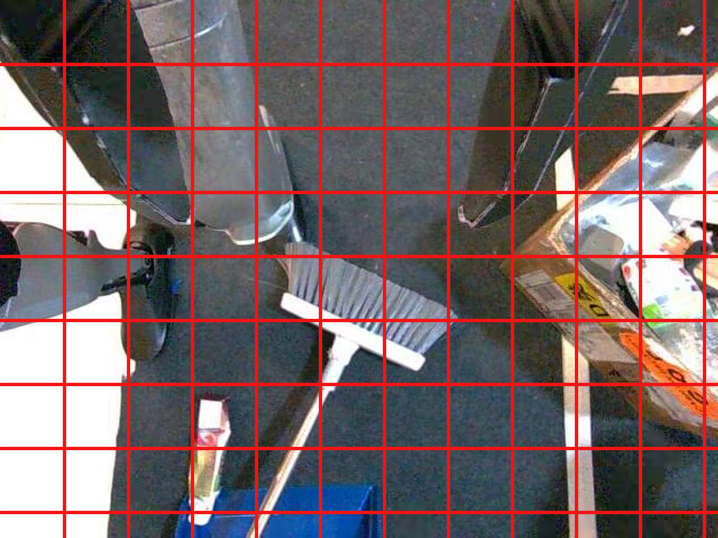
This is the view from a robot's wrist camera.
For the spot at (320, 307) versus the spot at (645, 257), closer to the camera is the spot at (645, 257).
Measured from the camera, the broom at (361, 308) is 0.600 m away.
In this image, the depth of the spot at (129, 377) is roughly 0.642 m.
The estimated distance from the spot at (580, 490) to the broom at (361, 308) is 0.370 m.
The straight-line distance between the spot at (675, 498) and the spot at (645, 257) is 0.333 m.
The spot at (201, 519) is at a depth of 0.583 m.
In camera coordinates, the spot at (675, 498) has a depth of 0.577 m.
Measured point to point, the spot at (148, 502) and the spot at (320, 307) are 0.361 m apart.
